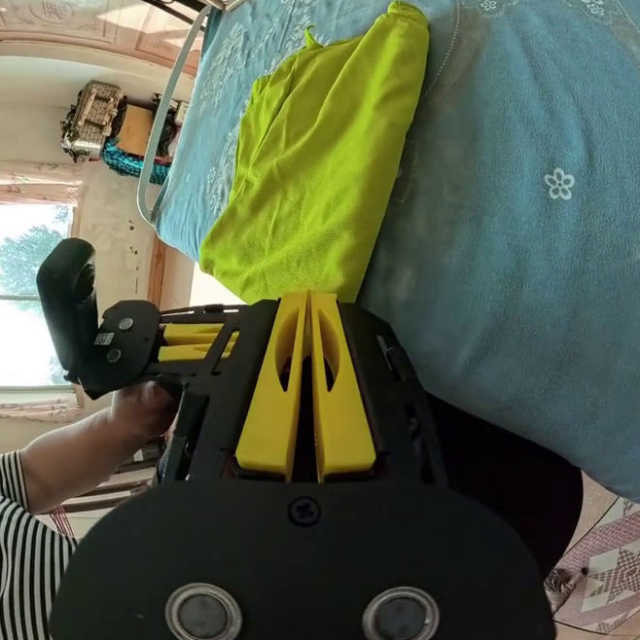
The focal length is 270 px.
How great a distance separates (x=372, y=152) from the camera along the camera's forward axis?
23.5 cm

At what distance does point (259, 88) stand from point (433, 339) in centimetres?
52.7

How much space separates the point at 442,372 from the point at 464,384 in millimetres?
23

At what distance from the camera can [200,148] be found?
2.224 feet

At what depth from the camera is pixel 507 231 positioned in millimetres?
189

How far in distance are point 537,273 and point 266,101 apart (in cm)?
42.6

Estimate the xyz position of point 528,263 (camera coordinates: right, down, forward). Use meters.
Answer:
(0.166, -0.042, 0.177)

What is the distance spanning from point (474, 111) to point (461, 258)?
15.0cm

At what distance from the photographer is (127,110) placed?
1646 millimetres

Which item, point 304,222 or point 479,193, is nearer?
point 479,193

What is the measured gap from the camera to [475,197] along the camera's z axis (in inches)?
8.15

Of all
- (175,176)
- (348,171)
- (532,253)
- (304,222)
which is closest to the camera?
(532,253)

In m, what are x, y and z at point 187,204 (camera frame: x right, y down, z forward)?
(-0.402, -0.346, 0.719)

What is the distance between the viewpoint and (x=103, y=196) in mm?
2394

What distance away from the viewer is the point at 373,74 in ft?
0.744

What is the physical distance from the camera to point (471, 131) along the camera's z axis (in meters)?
0.198

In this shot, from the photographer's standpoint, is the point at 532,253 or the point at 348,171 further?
the point at 348,171

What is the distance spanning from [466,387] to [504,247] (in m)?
0.122

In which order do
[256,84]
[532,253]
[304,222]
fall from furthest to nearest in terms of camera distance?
[256,84], [304,222], [532,253]

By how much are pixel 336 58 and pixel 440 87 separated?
0.517 feet

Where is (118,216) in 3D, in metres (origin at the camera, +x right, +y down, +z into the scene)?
(-2.484, -1.243, 2.635)

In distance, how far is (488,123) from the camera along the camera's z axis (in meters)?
0.185
